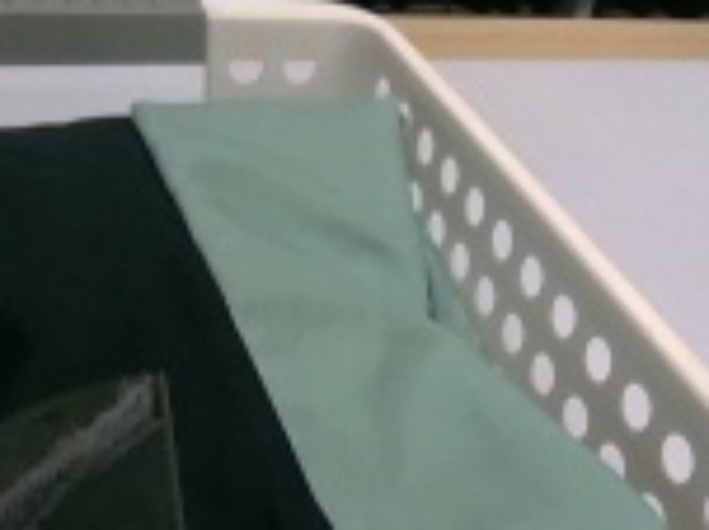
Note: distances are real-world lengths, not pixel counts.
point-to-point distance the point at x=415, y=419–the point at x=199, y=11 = 0.137 meters.
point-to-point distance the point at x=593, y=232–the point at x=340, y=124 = 0.142 meters.
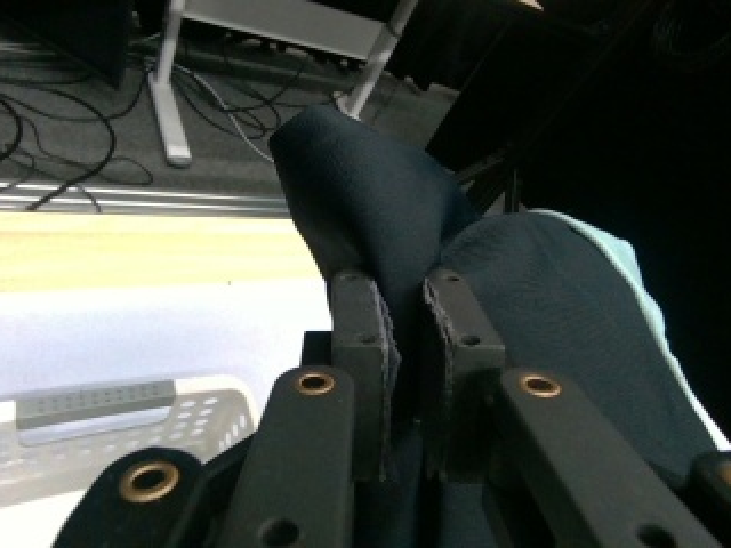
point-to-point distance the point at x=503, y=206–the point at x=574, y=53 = 0.544 meters.
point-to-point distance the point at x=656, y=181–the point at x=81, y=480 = 1.545 meters.
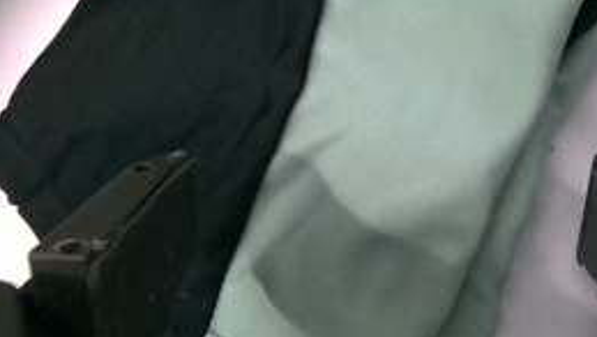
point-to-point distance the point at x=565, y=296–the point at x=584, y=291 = 0.004 meters.
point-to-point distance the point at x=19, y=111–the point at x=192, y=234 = 0.109 meters.
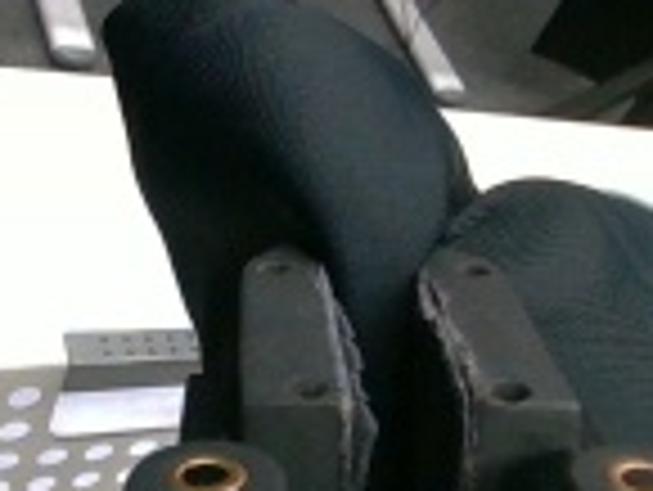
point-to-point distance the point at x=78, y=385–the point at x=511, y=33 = 2.047 meters.
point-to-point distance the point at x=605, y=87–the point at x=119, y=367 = 1.674 meters.
